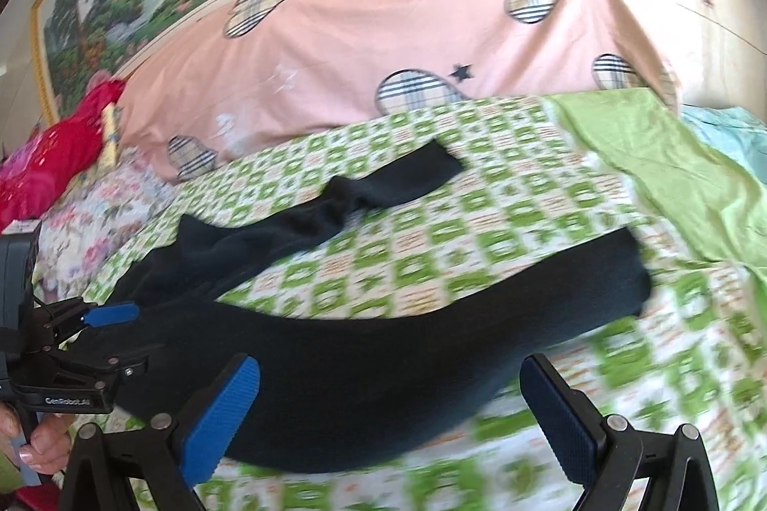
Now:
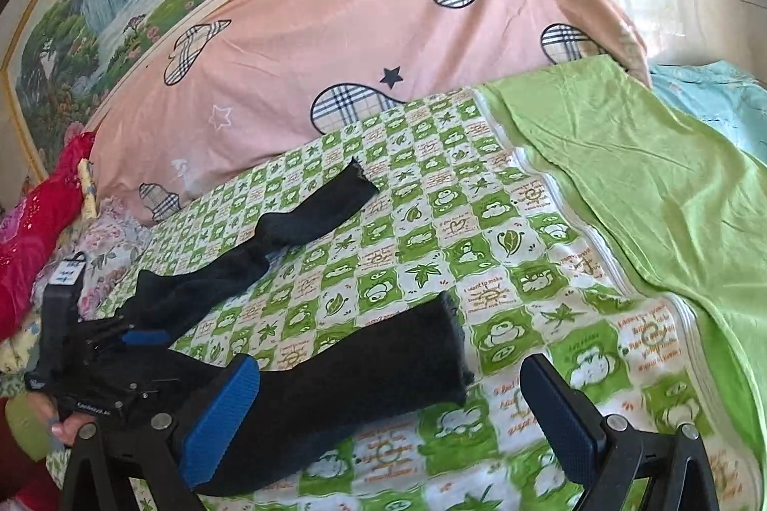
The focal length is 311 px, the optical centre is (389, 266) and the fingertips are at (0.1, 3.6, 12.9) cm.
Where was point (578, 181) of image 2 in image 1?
[644, 184]
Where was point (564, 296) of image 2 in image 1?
[658, 260]
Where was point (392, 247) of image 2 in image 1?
[497, 214]
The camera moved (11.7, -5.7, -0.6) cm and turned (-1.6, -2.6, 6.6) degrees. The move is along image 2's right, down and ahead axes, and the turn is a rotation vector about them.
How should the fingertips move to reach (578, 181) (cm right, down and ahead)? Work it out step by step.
Match in image 1: (644, 184)
Lens distortion: too large to triangulate
Estimated depth ≈ 25.7 cm
Right of the camera ≈ 18.6 cm
Down from the camera ≈ -8.4 cm
From the fingertips = (right, down, depth) − fingertips = (18.6, -8.4, 25.7) − (0.1, 3.6, 12.9) = (18.5, -12.0, 12.8) cm
Between the fingers? no
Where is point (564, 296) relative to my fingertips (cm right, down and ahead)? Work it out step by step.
Match in image 1: (658, 260)
Lens distortion: too large to triangulate
Estimated depth ≈ 18.3 cm
Right of the camera ≈ 11.7 cm
Down from the camera ≈ 2.0 cm
From the fingertips = (right, down, depth) − fingertips = (11.7, 2.0, 18.3) − (0.1, 3.6, 12.9) = (11.6, -1.6, 5.4) cm
Between the fingers? no
